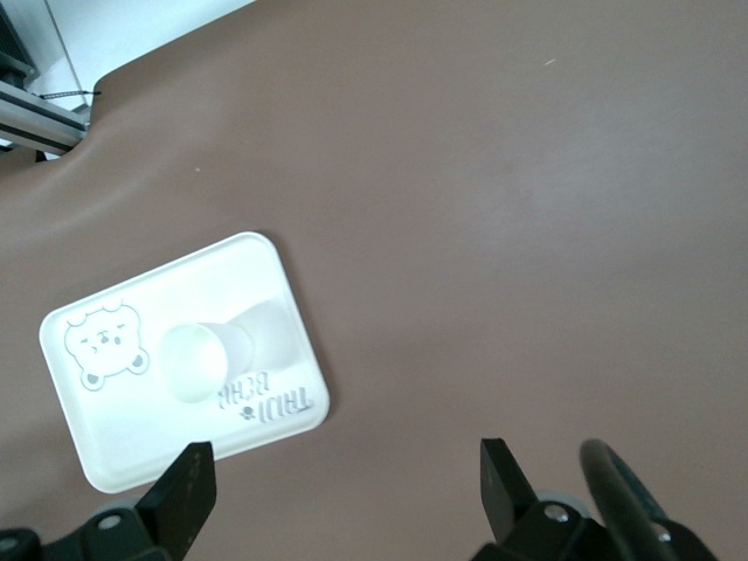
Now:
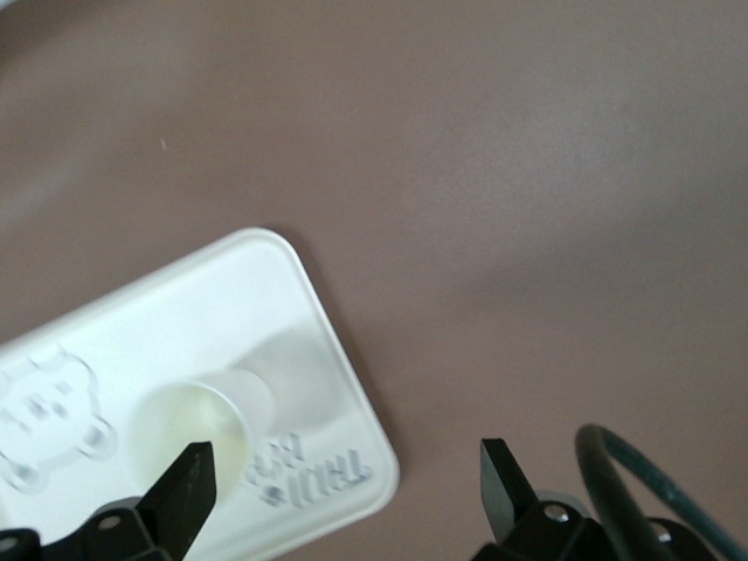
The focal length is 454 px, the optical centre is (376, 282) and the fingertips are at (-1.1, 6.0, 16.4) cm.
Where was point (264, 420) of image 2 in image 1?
[245, 360]
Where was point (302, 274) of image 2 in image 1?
[278, 265]
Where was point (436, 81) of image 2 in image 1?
[381, 138]
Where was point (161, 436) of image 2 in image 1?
[178, 361]
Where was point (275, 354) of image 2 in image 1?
[256, 317]
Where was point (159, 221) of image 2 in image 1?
[190, 221]
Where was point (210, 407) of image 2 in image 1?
[210, 344]
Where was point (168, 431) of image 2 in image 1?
[182, 358]
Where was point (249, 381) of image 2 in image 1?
[237, 333]
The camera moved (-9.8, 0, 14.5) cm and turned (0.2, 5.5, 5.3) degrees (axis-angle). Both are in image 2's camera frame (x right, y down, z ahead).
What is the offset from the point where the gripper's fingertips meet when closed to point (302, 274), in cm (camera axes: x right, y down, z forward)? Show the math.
Same point in image 1: (278, 265)
Lens distortion: small
Corrected for the turn = (278, 265) rotated by (-0.2, -5.5, -5.3) degrees = (230, 278)
Disparity in x = 230 - 302 = -72 px
Pixels from centre = 230 - 376 = -146 px
Depth = (focal length * move right - pixels from centre * move ahead) / disparity = (454 * (-9.8) - (-146) * 14.5) / (-72) = (-4449.2 - (-2117)) / (-72) = -2332.2 / (-72) = 32.4 cm
Right of the camera = (x - centre x) * depth / focal length = (302 - 376) * 32.4 / 454 = -5.3 cm
Down from the camera = (y - centre y) * depth / focal length = (274 - 282) * 32.4 / 454 = -0.6 cm
From the fingertips = (right, down, depth) - fingertips = (-5.3, -0.6, 32.4) - (-1.1, 6.0, 16.4) = (-4.2, -6.6, 16.0) cm
Between the fingers? no
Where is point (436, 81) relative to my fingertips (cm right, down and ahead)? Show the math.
Same point in image 1: (381, 138)
Lens distortion: small
Corrected for the turn = (381, 138) rotated by (-0.2, -5.5, -5.3) degrees = (324, 141)
Disparity in x = 324 - 436 = -112 px
Pixels from centre = 324 - 376 = -52 px
Depth = (focal length * move right - pixels from centre * move ahead) / disparity = (454 * (-9.8) - (-52) * 14.5) / (-112) = (-4449.2 - (-754)) / (-112) = -3695.2 / (-112) = 33.0 cm
Right of the camera = (x - centre x) * depth / focal length = (436 - 376) * 33.0 / 454 = 4.4 cm
Down from the camera = (y - centre y) * depth / focal length = (81 - 282) * 33.0 / 454 = -14.6 cm
From the fingertips = (right, down, depth) - fingertips = (4.4, -14.6, 33.0) - (-1.1, 6.0, 16.4) = (5.5, -20.6, 16.6) cm
Between the fingers? no
